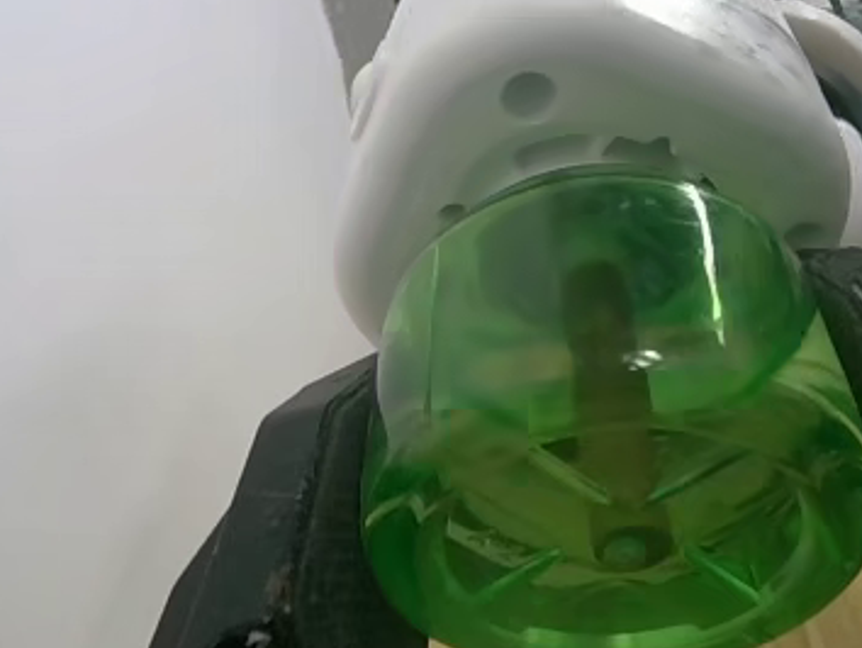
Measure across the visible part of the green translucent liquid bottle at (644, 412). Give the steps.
True size ≈ 4.1 cm
Edges: (364, 511), (830, 348)
Size in pixels = √((830 − 364)² + (511 − 348)²) = 494 px
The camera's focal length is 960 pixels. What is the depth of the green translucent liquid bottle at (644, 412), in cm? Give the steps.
Distance = focal length × true size ÷ size in pixels = 960 × 4.1 ÷ 494 = 8.0 cm
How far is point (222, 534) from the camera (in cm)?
7.3
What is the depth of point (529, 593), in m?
0.09
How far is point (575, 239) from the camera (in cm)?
8.4
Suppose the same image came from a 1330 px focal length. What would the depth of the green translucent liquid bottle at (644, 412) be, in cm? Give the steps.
Distance = focal length × true size ÷ size in pixels = 1330 × 4.1 ÷ 494 = 11.0 cm
